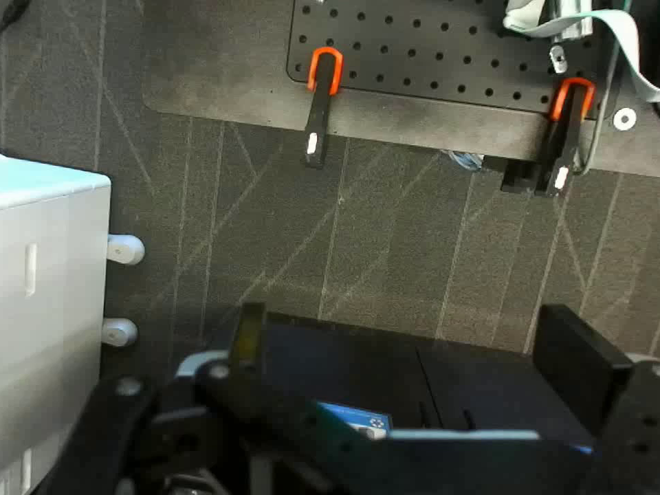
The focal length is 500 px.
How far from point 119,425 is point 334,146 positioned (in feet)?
3.865

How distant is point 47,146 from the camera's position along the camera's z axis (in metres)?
1.256

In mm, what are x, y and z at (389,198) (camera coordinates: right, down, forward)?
(146, -122, 1255)

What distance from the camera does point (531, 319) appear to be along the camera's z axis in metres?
1.303

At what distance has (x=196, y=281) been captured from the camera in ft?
4.313

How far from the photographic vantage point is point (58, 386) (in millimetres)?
1112

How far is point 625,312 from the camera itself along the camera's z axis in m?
1.293

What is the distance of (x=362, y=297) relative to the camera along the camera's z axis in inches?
51.49

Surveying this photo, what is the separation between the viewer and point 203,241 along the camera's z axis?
4.241 feet

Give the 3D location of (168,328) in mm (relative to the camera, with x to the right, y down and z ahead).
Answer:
(-437, 221, 1345)

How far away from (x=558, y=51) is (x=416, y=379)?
0.722 meters

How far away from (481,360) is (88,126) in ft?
3.670

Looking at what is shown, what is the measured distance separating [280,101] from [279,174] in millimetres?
757

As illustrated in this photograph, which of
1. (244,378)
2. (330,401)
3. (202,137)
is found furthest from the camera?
(202,137)

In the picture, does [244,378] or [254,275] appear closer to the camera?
[244,378]

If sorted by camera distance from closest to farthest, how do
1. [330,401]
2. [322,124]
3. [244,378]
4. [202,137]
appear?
[244,378]
[322,124]
[330,401]
[202,137]

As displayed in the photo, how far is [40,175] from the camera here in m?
1.056

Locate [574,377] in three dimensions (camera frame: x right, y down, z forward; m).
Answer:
(0.067, 0.036, 0.141)

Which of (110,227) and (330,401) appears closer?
(330,401)

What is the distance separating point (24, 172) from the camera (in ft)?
3.469

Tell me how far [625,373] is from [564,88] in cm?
41.8

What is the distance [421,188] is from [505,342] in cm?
45.7

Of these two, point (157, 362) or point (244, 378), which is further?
point (157, 362)
